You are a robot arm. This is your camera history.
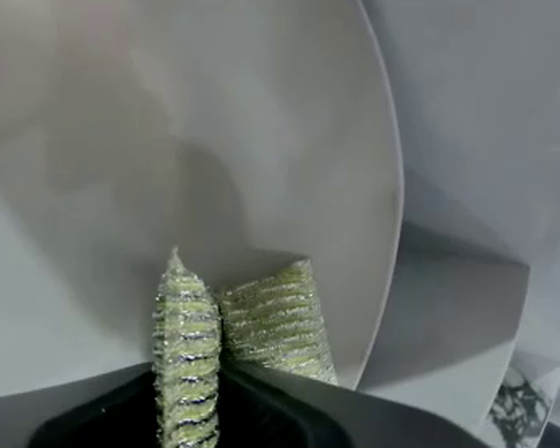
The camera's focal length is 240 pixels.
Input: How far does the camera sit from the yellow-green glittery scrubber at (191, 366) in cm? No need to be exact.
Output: 7 cm
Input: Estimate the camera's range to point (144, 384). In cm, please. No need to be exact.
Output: 7 cm
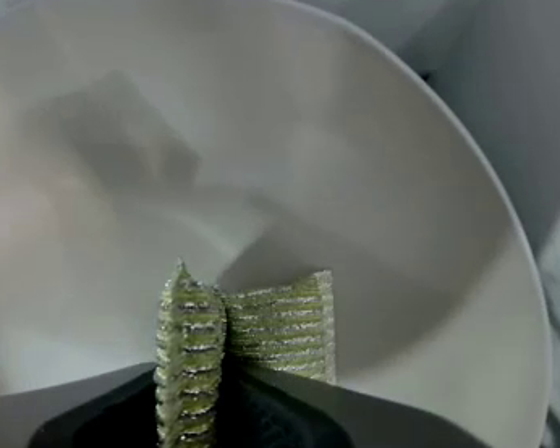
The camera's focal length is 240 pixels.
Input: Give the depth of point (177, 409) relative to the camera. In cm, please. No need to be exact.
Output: 7 cm
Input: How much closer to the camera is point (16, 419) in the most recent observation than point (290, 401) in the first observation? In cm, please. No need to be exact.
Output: 4 cm
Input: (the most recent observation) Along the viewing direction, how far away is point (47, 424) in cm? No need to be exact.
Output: 3 cm
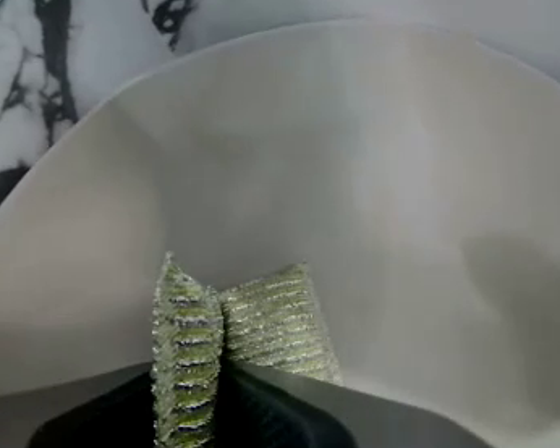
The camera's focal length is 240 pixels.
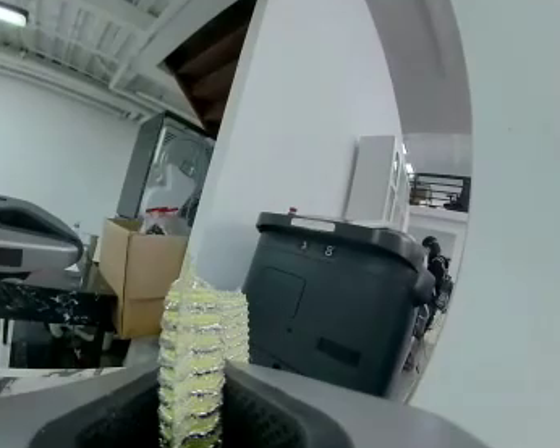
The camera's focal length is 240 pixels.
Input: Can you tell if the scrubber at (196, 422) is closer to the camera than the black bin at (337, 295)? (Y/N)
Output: Y
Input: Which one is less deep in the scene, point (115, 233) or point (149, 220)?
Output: Point (115, 233)
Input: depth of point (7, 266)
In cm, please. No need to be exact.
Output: 11 cm
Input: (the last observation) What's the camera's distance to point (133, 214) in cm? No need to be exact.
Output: 155 cm
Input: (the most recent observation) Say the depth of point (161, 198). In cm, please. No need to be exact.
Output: 165 cm
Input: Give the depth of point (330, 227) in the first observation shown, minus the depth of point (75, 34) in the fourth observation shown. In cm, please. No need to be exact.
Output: -156 cm
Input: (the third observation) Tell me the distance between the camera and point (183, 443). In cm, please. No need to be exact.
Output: 6 cm
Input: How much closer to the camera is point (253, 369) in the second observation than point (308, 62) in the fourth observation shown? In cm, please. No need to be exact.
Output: 131 cm
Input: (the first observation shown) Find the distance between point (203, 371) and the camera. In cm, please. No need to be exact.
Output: 8 cm
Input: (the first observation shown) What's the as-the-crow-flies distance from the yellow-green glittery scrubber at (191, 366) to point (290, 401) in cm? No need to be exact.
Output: 4 cm
